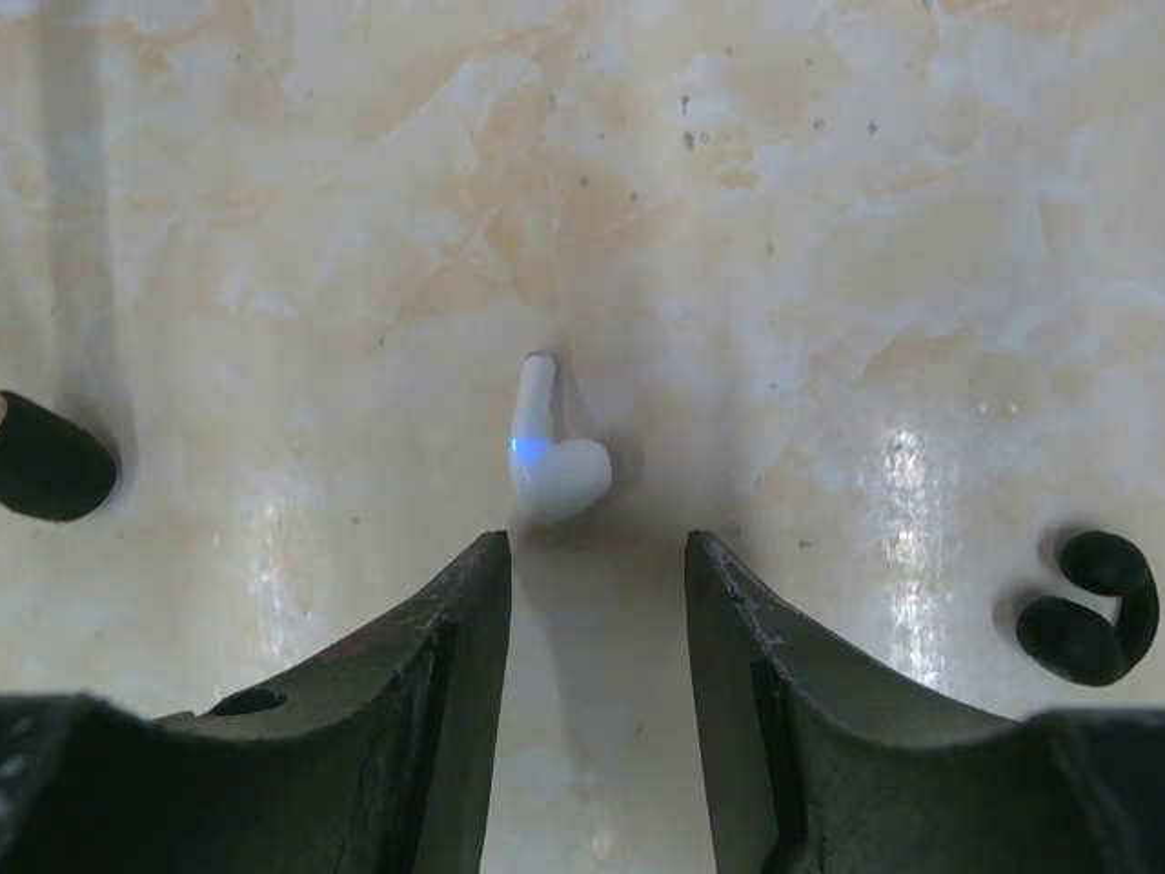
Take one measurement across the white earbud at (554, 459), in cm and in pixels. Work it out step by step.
Actual size ≈ 2.5 cm
Opposite edges: (518, 397), (583, 509)
Apparent size = sqrt((583 - 518)^2 + (509 - 397)^2) = 129 px
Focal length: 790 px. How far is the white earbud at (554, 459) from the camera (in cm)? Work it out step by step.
Depth = focal length * actual size / apparent size = 790 * 2.5 / 129 = 15.3 cm
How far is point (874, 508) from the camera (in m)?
0.149
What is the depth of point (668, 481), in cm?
15.3
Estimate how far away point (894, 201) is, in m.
0.149
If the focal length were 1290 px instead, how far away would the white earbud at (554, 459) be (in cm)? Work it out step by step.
Depth = focal length * actual size / apparent size = 1290 * 2.5 / 129 = 25.0 cm
